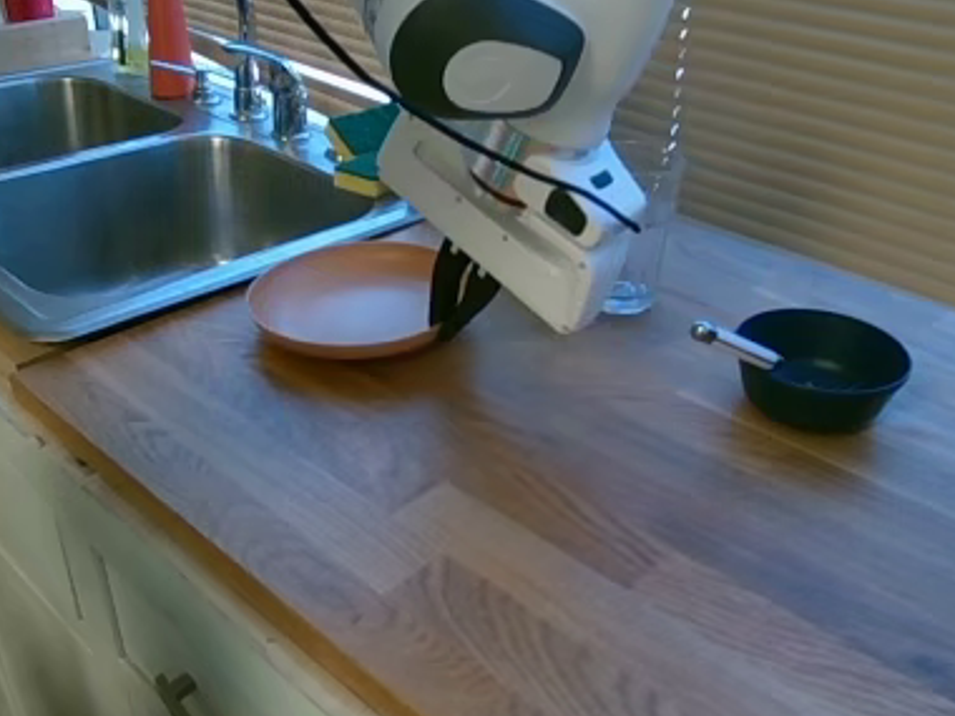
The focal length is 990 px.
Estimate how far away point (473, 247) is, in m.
0.70
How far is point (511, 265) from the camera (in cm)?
68.3
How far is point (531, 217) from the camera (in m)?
0.64
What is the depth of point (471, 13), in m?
0.50
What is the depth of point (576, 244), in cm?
63.1
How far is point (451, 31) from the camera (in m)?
0.51
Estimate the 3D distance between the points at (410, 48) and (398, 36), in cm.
0.9
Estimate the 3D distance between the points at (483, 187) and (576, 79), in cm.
11.0
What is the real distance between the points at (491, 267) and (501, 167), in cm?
9.2
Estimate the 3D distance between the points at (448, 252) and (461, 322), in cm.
5.6
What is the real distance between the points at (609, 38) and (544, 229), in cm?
13.1
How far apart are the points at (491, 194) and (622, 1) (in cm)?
15.7
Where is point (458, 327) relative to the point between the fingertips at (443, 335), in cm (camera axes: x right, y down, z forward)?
1.2, -0.4, -2.8
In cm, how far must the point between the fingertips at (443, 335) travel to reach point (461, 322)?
3.8
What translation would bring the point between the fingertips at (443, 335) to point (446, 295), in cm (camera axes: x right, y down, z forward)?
0.2, -2.9, -3.7
